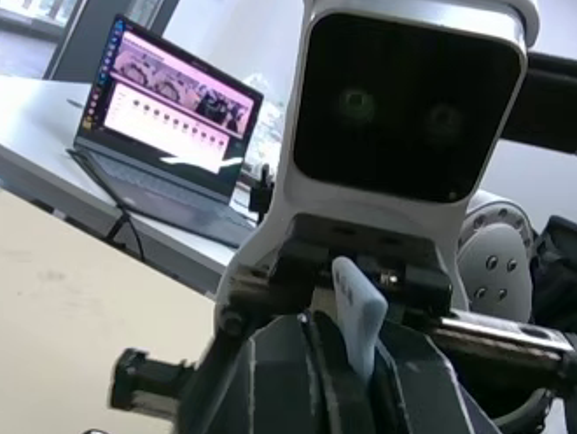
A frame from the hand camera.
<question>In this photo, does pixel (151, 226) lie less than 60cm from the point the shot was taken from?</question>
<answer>No</answer>
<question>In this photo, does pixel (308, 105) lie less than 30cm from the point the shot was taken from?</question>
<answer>Yes</answer>
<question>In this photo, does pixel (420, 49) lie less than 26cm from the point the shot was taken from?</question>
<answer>Yes</answer>
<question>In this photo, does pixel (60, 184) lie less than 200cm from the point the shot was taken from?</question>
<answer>Yes</answer>
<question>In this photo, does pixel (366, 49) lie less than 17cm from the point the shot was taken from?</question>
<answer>Yes</answer>
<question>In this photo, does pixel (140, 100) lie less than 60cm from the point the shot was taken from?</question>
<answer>No</answer>
